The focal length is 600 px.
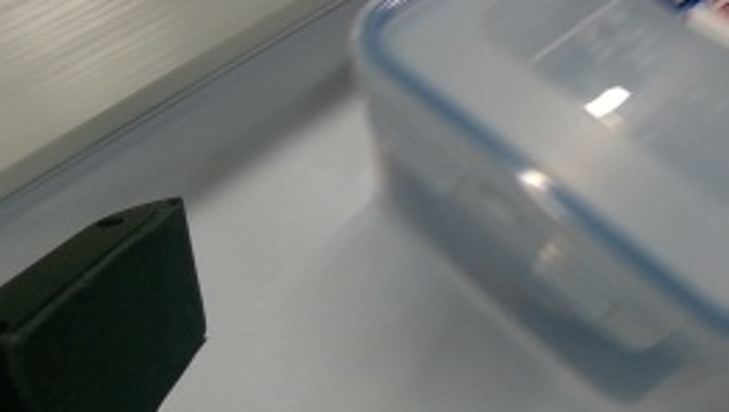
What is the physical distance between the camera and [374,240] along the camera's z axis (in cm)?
19.2

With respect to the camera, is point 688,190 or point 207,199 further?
point 207,199

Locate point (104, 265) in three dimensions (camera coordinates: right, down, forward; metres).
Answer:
(-0.031, 0.007, 0.077)

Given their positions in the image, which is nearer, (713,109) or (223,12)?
(713,109)

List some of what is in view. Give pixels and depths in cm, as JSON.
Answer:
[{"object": "pale shelf board", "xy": [101, 32], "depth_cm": 22.7}, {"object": "box", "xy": [685, 115], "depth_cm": 12.8}]

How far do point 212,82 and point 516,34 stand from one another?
0.128m

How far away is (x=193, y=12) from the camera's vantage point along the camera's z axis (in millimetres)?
232

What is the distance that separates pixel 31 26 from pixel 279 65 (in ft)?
0.280

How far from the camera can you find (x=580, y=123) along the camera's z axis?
128 mm

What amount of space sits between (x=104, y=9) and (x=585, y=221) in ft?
0.642

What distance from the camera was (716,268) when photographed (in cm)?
10.8

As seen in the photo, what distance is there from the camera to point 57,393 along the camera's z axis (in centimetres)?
6.8

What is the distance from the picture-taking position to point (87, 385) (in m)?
0.073

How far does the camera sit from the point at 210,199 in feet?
0.666

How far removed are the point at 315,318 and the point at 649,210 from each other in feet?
0.328

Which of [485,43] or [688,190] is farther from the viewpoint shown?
[485,43]

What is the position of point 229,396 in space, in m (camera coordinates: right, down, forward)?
(-0.036, 0.052, 0.166)

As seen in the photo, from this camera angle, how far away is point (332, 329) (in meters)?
0.176
